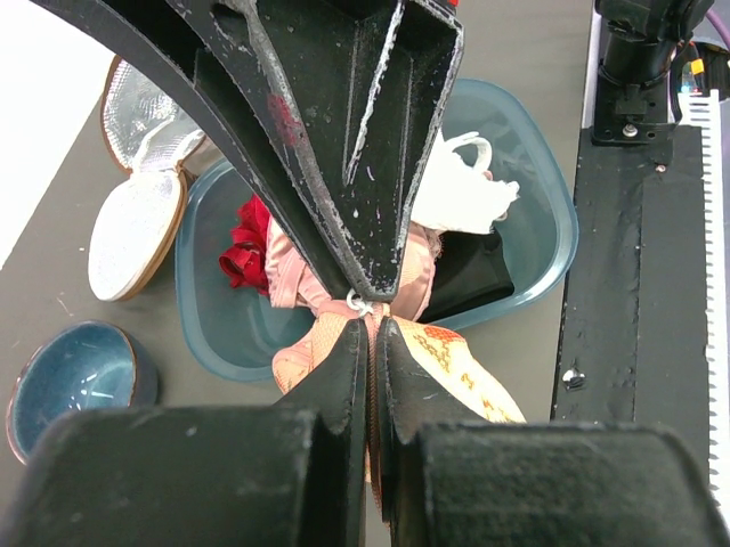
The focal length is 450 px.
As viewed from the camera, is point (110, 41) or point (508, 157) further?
point (508, 157)

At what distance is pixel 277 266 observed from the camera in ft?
1.260

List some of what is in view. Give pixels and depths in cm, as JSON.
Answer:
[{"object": "red cloth", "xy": [245, 245], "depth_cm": 47.5}]

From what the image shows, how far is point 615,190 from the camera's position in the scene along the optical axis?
1.445ft

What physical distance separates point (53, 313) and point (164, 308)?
16.2cm

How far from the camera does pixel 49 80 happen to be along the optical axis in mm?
658

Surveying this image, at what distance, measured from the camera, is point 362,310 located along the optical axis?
13.9 centimetres

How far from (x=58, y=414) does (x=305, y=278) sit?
1.051 feet

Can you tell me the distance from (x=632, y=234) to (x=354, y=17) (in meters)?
0.398

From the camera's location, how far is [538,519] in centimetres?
2.9

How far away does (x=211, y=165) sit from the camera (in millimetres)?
475

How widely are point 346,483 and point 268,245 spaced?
14.16 inches

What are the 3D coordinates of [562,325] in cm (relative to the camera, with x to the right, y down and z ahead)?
(17.5, 4.7, 40.5)

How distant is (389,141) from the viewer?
0.405 feet

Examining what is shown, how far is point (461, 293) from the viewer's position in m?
0.379

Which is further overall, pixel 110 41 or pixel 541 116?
pixel 541 116

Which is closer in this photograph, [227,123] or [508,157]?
[227,123]

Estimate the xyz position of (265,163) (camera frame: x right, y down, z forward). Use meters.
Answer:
(-0.029, -0.030, 0.122)
